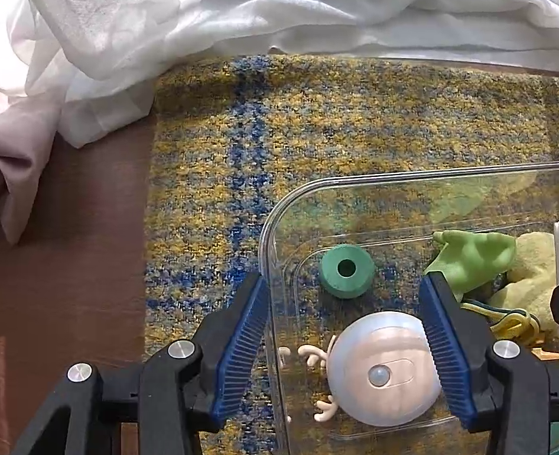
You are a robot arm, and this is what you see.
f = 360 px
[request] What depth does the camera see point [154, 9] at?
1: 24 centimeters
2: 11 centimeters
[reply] 1
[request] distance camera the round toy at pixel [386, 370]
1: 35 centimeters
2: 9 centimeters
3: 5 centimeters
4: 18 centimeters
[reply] 4
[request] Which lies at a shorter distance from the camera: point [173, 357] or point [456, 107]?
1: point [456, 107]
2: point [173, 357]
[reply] 2
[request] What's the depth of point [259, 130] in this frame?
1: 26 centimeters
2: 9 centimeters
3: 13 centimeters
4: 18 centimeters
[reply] 1
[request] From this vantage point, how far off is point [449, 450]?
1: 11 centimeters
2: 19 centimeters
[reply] 2
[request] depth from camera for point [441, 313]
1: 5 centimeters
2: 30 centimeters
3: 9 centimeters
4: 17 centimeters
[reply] 3
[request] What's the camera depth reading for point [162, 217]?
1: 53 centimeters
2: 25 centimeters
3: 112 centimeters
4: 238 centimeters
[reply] 2
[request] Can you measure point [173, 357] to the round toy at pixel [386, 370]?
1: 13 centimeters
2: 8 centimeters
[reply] 1
